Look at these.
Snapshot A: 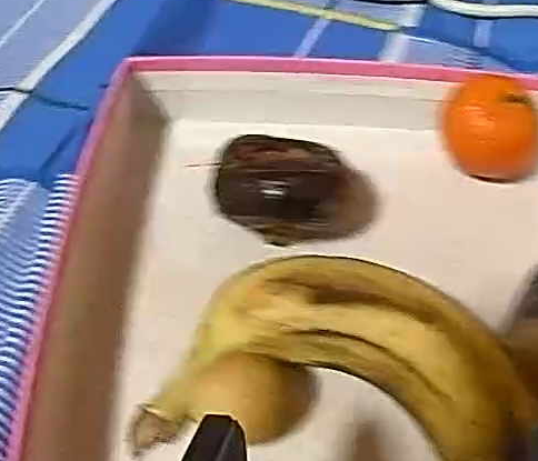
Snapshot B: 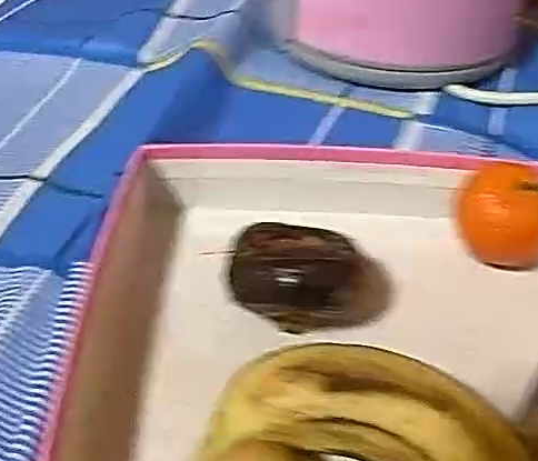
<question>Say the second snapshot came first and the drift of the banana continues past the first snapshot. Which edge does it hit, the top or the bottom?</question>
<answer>the top</answer>
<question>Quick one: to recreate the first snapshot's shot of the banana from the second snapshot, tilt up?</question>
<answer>no</answer>
